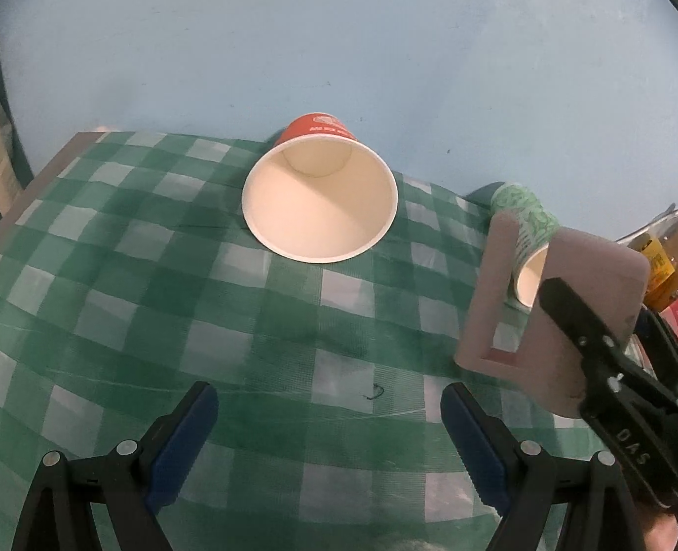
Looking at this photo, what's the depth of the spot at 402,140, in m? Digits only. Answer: 0.289
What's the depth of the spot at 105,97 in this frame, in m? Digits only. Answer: 0.203
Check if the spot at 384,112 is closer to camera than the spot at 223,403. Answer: nope
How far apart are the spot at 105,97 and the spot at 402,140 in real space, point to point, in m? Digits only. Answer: 0.320
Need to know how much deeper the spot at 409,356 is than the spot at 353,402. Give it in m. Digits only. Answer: 0.030
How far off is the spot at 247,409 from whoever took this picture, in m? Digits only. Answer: 0.131
